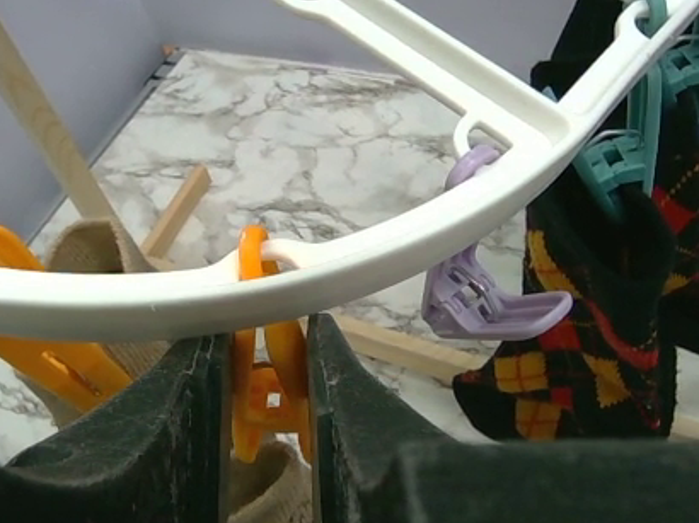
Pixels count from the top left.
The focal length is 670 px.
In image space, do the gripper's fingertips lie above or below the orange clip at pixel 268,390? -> Above
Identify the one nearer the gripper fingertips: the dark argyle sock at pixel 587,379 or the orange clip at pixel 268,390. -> The orange clip
